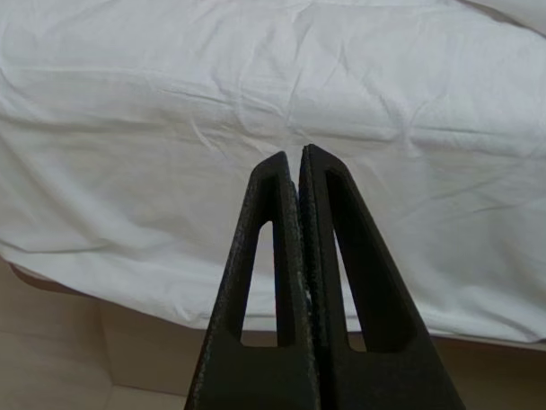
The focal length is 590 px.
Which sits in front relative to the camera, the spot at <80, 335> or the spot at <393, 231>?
the spot at <393, 231>
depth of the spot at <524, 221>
52.8 centimeters
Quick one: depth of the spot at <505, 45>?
54.4 centimeters
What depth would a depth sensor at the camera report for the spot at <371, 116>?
50.4 centimeters
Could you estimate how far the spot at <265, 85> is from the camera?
51.2 centimeters
